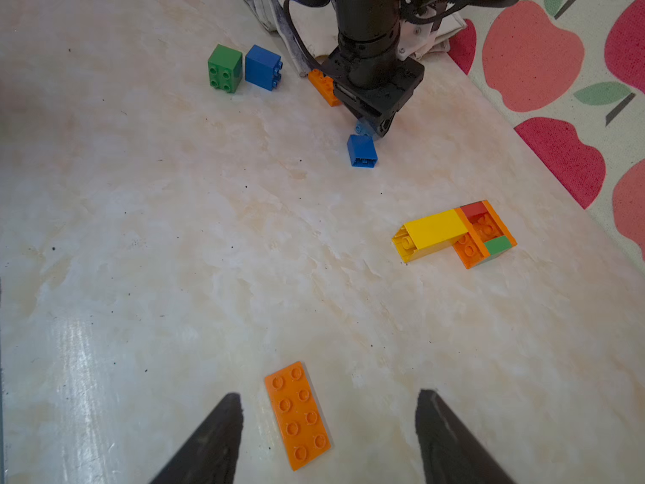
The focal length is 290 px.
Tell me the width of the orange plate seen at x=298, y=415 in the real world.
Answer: 33 mm
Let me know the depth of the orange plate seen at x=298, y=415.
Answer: 225 mm
